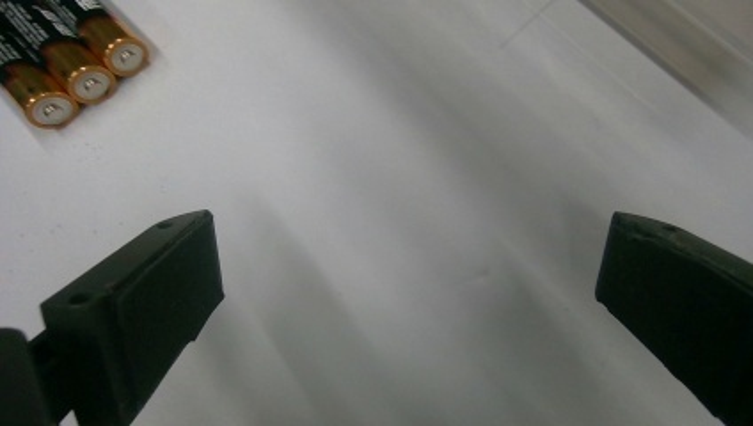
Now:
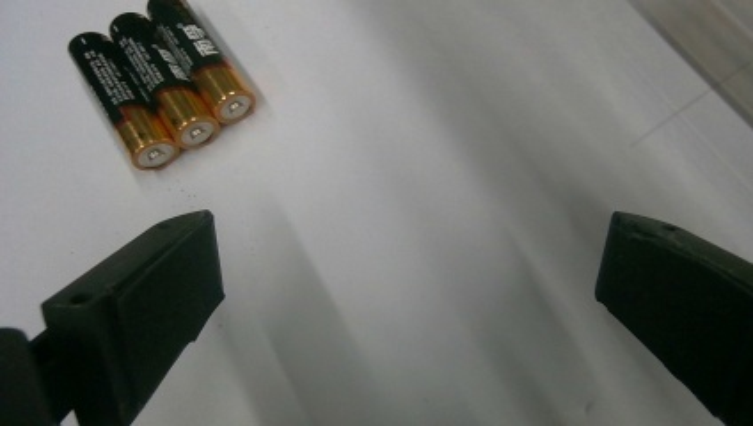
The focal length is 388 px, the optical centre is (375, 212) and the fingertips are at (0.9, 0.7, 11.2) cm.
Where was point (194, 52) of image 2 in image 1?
[76, 7]
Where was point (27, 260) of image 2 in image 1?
out of view
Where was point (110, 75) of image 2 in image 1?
out of view
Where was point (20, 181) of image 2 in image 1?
out of view
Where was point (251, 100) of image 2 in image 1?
[142, 49]
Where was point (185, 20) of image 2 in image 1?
out of view
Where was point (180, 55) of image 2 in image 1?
[63, 13]
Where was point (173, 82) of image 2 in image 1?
[58, 38]
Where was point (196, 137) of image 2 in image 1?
[91, 89]
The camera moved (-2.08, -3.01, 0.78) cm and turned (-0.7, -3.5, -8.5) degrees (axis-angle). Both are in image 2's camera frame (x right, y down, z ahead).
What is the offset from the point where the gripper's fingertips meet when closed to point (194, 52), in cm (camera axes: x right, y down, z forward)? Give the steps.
In image 1: (76, 7)
Lens distortion: small
Corrected for the turn = (76, 7) rotated by (0.7, 3.5, 8.5) degrees = (142, -29)
Parallax in y = -29 − 52 = -81 px
Pixels from centre = -29 − 212 = -241 px
Depth = (focal length × move down − pixels from centre × move ahead) ÷ parallax = (388 × (-3.01) − (-241) × 0.78) ÷ (-81) = (-1167.88 − (-187.98)) ÷ (-81) = -979.9 ÷ (-81) = 12.1 cm
Right of the camera = (x − centre x) × depth ÷ focal length = (194 − 375) × 12.1 ÷ 388 = -5.6 cm
Down from the camera = (y − centre y) × depth ÷ focal length = (52 − 212) × 12.1 ÷ 388 = -5.0 cm
From the fingertips = (right, down, depth) − fingertips = (-5.6, -5.0, 12.1) − (0.9, 0.7, 11.2) = (-6.5, -5.7, 0.9) cm
If I closed now, would that point be between the fingertips? no
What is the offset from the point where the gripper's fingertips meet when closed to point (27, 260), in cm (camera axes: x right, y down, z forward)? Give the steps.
In image 1: out of view, so can't triangulate
Depth by eye ≈ 11.9 cm
Right of the camera = (x − centre x) × depth ÷ focal length = (27 − 375) × 11.9 ÷ 388 = -10.7 cm
Down from the camera = (y − centre y) × depth ÷ focal length = (260 − 212) × 11.9 ÷ 388 = 1.5 cm
From the fingertips = (right, down, depth) − fingertips = (-10.7, 1.5, 11.9) − (0.9, 0.7, 11.2) = (-11.6, 0.8, 0.7) cm
If I closed now, would that point be between the fingertips? no
